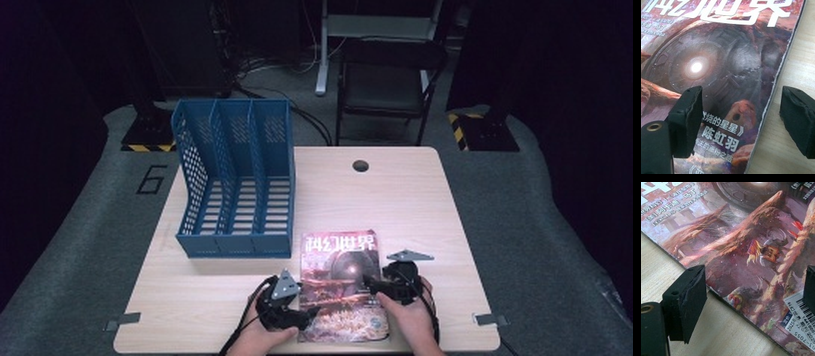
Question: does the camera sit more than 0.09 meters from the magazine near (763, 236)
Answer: yes

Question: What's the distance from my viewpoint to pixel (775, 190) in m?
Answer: 0.155

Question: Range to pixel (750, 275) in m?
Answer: 0.107

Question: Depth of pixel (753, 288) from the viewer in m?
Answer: 0.102

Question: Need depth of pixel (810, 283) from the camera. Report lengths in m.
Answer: 0.082

